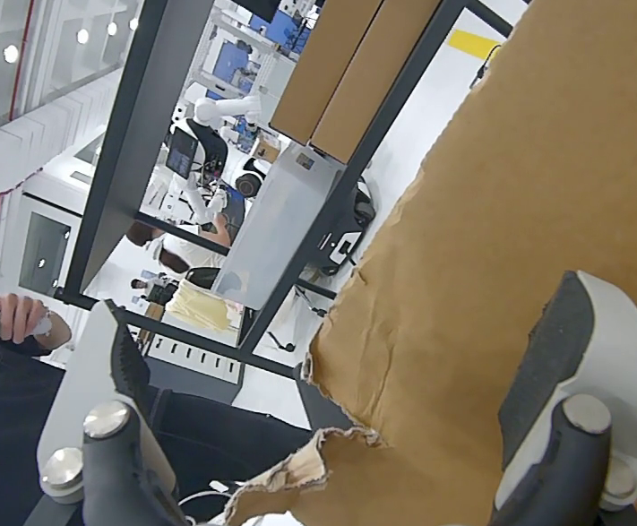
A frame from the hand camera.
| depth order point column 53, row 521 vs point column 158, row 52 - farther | Point column 158, row 52 |
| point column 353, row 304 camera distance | 16.0 cm |
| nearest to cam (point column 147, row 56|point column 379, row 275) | Point column 379, row 275 |
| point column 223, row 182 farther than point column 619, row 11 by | 197.7 cm |
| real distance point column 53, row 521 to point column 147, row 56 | 60.0 cm |
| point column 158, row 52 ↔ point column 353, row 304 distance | 56.7 cm |
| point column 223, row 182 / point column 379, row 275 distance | 201.0 cm |
